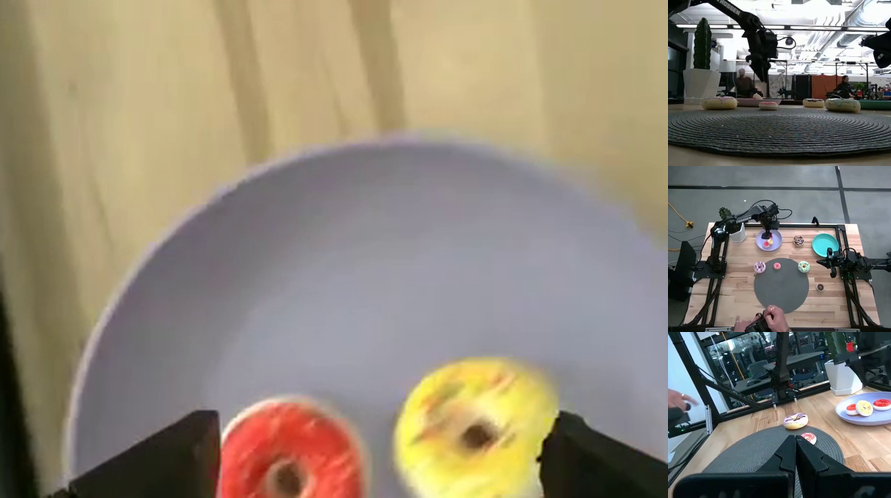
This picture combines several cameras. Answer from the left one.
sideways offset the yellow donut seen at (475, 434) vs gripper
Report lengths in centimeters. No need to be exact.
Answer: 3 centimeters to the right.
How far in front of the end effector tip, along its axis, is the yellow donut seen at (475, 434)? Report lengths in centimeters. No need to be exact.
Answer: About 6 centimeters.
